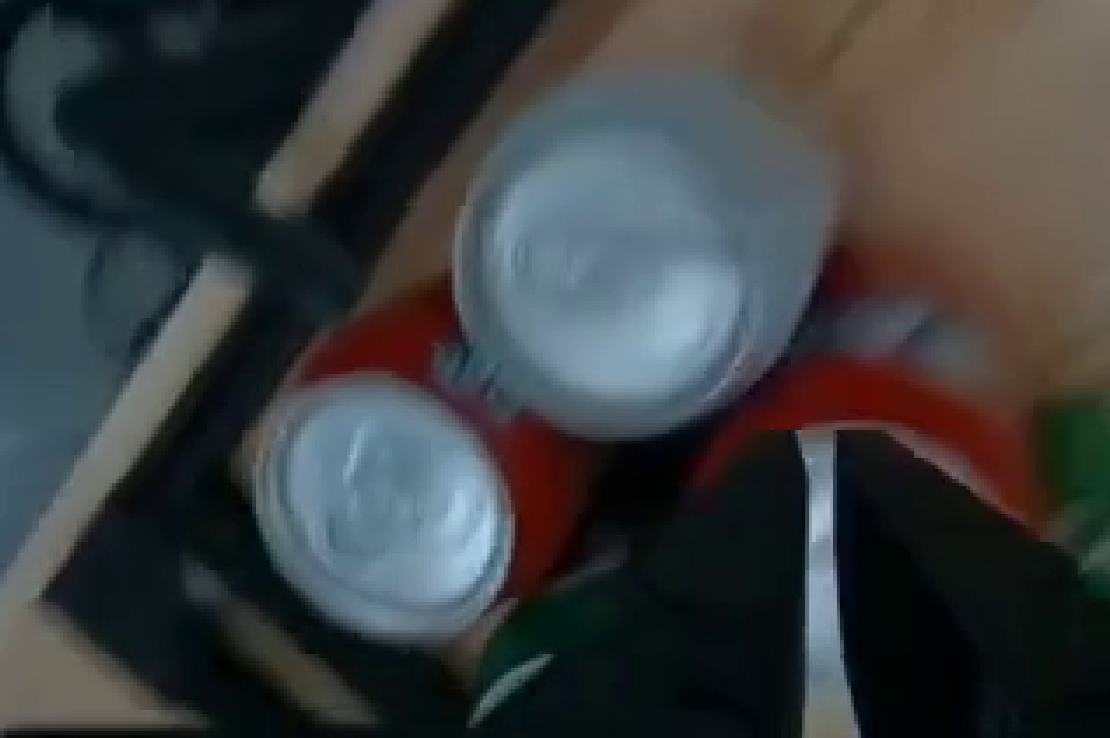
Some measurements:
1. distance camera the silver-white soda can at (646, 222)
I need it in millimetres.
It's about 189 mm away.
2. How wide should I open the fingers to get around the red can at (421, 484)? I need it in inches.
That'd be about 2.5 in.
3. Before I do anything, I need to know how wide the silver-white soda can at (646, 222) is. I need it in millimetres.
Somewhere near 60 mm.
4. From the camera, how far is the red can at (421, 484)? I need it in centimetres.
Depth: 21.1 cm.
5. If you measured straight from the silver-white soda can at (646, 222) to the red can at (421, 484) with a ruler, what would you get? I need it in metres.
Straight line: 0.068 m.
